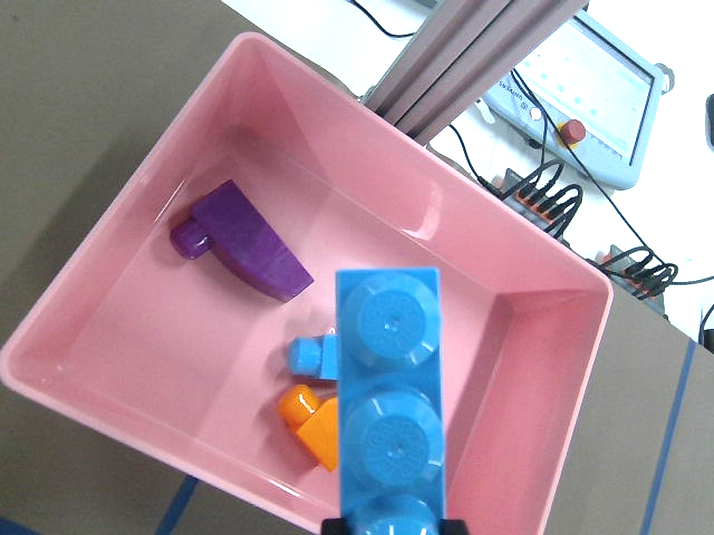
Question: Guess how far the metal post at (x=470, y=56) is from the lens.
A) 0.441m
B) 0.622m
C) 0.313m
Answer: C

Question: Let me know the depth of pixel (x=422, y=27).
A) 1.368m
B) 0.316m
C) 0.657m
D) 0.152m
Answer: B

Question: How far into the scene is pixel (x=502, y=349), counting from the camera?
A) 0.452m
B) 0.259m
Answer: A

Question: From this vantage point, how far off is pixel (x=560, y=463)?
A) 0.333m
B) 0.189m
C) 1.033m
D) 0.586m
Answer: A

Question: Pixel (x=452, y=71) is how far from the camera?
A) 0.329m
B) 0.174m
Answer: A

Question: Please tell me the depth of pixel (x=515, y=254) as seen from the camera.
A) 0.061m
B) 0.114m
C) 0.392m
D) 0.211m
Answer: C

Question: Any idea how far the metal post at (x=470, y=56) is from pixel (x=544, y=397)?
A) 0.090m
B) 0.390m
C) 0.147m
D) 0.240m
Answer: D

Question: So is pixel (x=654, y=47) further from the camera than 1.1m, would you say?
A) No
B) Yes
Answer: A

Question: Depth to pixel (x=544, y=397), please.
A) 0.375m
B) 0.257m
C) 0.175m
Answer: A

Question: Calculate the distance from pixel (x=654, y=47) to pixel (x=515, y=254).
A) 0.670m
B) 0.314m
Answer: A

